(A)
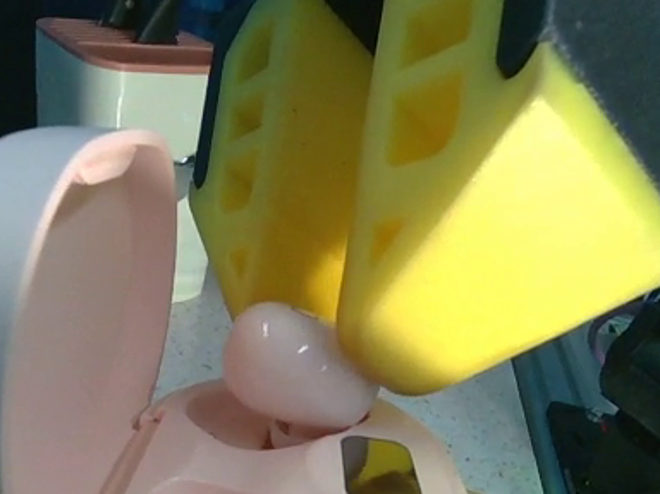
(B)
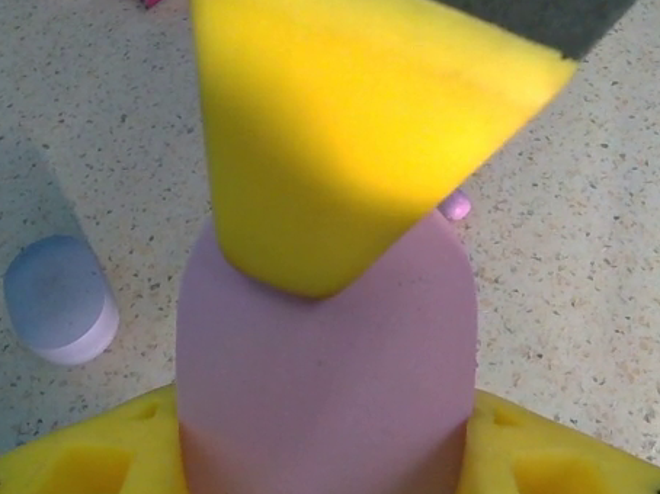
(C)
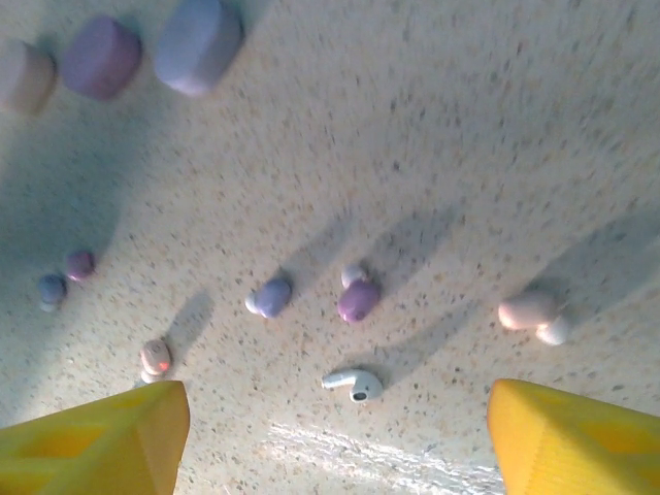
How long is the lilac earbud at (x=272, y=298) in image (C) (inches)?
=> 1 in
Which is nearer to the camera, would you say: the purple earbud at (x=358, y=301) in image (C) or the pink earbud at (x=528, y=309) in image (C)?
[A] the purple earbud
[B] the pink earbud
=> B
